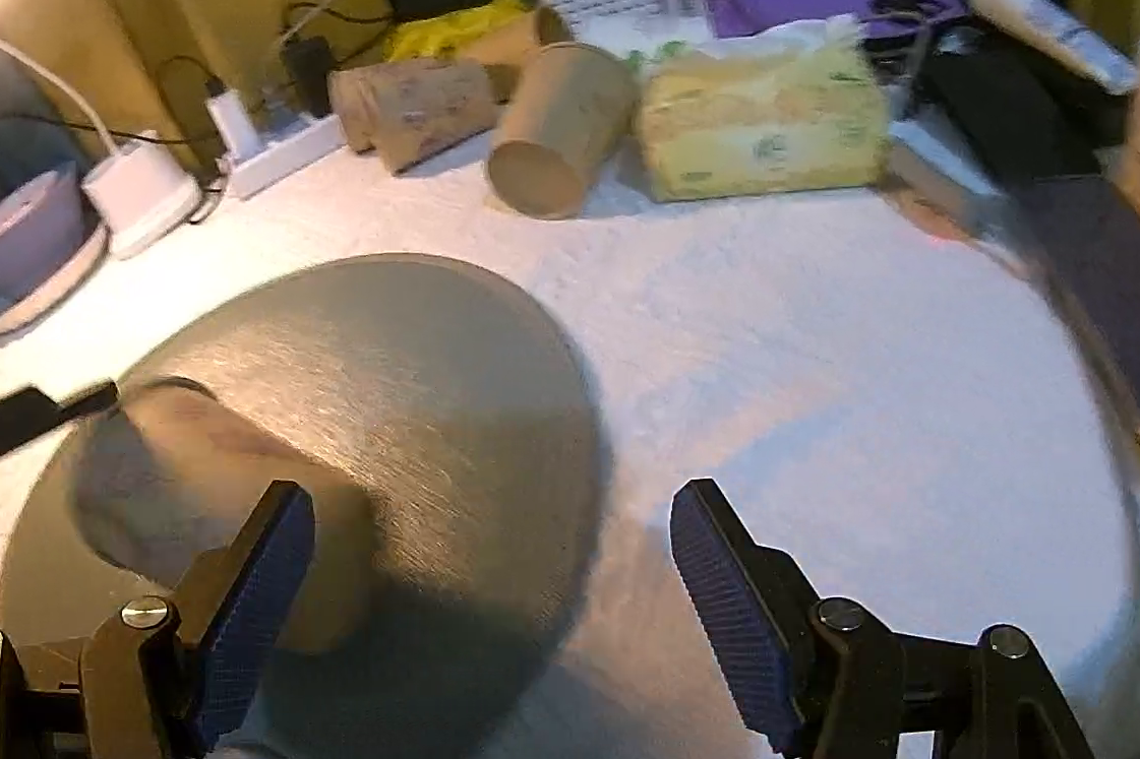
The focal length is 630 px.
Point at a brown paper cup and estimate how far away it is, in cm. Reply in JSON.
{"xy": [577, 95], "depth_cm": 30.3}
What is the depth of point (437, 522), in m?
0.204
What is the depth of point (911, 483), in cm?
15.5
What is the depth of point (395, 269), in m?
0.332
